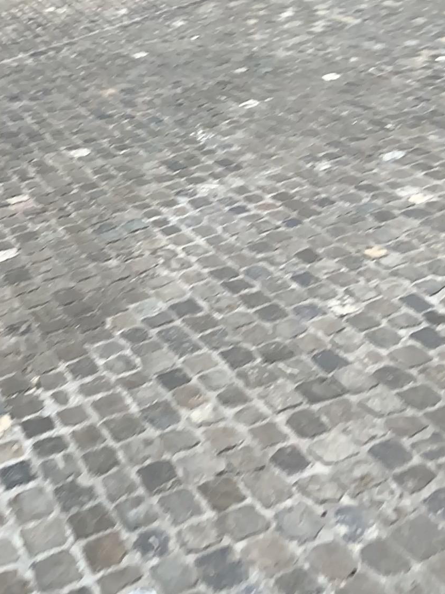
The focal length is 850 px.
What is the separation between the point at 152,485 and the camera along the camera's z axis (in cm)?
208

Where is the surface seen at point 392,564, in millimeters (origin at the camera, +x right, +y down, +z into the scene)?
(349, 552, 1828)

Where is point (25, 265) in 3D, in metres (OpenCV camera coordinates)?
(-0.73, -0.12, 3.10)

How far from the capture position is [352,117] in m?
4.22

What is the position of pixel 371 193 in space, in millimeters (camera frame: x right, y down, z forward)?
(597, -414, 3414)

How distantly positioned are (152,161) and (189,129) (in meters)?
0.43

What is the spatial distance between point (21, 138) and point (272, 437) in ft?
9.00

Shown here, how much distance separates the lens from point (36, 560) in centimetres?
188

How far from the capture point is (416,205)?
328 centimetres

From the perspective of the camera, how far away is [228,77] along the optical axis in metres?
4.91

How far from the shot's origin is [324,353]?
8.19ft

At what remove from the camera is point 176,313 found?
2.74 metres

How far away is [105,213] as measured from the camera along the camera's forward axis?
3456mm

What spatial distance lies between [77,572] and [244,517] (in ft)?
1.28

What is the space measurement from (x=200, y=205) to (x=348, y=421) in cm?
146

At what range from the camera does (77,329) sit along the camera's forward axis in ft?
8.88
